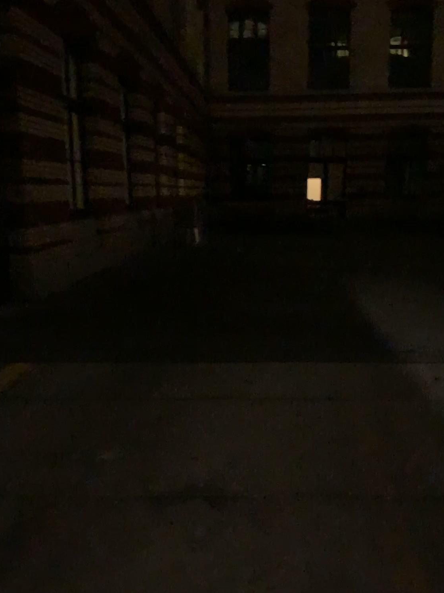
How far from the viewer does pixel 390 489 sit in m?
2.84

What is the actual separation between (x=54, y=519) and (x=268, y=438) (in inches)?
47.4

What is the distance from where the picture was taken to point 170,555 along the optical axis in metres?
2.40

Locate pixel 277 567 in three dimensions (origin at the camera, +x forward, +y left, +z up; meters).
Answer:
(2.32, -0.21, -1.00)

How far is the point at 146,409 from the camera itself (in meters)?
3.82

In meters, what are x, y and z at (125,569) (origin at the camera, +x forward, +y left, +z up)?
(2.33, 0.36, -1.01)

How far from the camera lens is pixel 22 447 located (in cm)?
335

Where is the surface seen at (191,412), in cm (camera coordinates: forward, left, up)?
(375, 18, -69)

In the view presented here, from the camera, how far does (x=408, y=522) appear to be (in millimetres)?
2580

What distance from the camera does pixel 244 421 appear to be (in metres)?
3.62

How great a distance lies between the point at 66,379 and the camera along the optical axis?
14.3ft

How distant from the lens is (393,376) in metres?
4.29

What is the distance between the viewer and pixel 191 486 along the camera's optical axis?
2906 millimetres

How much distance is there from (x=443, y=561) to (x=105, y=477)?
1.56 meters
